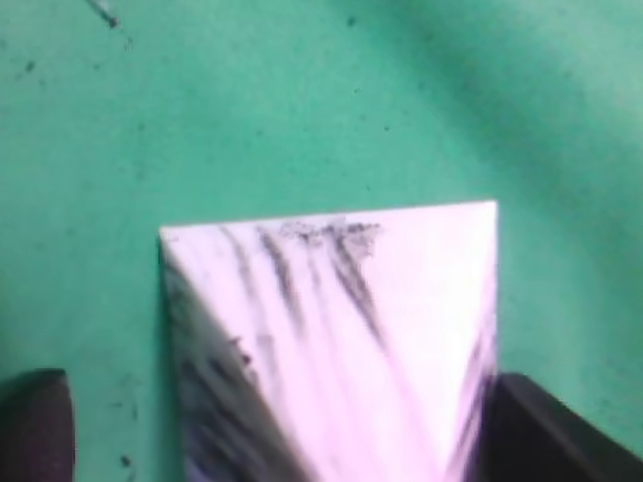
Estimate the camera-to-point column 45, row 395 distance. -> 10.0 cm
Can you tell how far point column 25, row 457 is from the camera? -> 9.3 cm
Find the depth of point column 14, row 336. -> 10.9 cm
